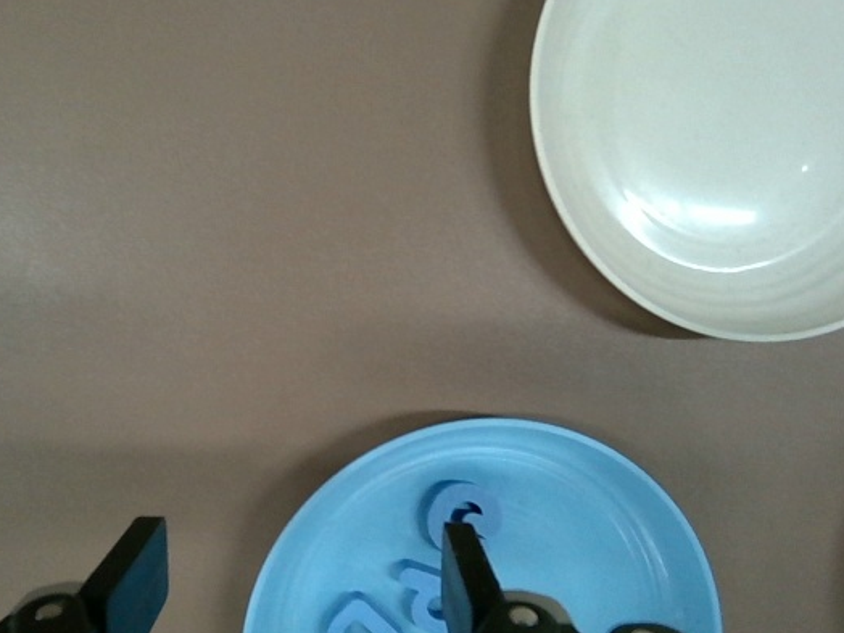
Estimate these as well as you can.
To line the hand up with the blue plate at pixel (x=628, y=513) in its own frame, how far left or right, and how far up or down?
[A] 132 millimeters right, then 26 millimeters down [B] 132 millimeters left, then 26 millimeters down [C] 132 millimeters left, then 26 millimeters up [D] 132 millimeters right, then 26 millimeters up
A
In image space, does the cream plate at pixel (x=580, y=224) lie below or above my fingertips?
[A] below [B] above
B
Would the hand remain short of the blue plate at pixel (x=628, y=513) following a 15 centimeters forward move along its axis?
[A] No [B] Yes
A
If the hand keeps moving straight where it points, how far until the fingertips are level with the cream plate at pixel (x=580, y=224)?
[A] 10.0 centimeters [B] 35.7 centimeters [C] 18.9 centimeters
A
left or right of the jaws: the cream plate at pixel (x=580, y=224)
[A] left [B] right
B
